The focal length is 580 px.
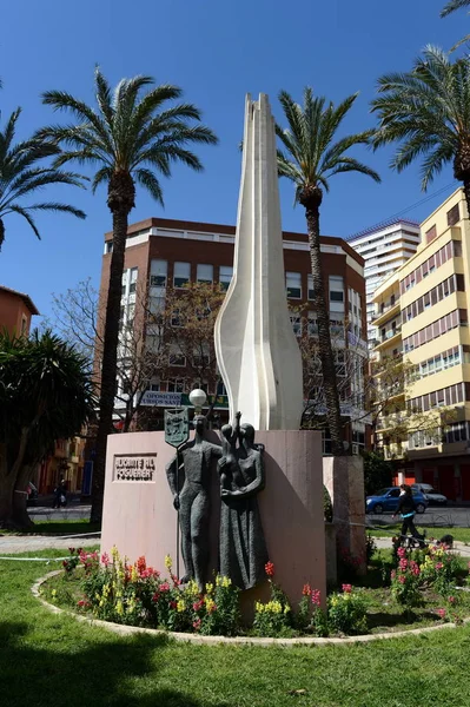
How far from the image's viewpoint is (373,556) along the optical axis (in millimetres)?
12891

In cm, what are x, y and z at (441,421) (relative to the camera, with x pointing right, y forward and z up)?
(1469, 4156, -483)

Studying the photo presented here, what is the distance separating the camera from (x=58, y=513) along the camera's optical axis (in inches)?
1134

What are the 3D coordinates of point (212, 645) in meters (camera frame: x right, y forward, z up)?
(-0.22, 5.64, -2.82)

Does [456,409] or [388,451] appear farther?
[388,451]

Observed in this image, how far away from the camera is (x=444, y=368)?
44188 mm

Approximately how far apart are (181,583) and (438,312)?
140 feet

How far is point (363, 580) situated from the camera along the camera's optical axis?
10.0 m

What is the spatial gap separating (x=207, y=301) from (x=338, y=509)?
18144 millimetres

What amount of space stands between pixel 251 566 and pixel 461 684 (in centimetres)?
245

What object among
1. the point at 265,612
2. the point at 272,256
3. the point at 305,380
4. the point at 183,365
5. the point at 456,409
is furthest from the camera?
the point at 456,409

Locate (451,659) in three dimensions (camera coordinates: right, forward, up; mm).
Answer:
(1928, 5188, -2719)

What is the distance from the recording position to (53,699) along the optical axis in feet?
14.0

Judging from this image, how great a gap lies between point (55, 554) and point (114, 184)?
13190mm

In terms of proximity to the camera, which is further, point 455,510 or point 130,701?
point 455,510

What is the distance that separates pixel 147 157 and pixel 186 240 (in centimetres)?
2529

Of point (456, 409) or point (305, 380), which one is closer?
point (305, 380)

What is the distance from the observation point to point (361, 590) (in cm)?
896

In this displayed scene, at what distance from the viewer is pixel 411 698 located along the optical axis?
14.1 ft

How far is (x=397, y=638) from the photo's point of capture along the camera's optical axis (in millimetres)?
5965

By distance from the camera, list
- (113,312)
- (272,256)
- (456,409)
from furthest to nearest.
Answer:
(456,409) > (113,312) > (272,256)

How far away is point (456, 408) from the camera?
4156 cm

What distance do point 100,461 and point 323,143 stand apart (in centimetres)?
1345
